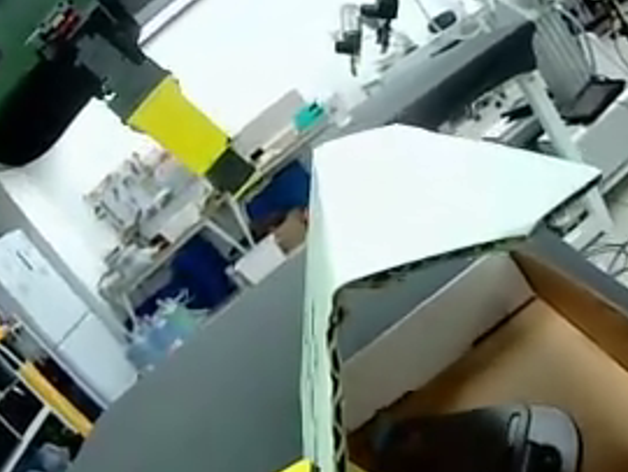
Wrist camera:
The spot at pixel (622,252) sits 1.35 metres from the camera.
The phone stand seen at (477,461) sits 0.18 metres from the camera.
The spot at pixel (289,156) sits 4.47 metres from the camera.
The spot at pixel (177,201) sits 4.91 metres from the camera.
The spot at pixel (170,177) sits 4.91 metres from the camera.
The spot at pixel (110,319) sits 4.54 metres from the camera.
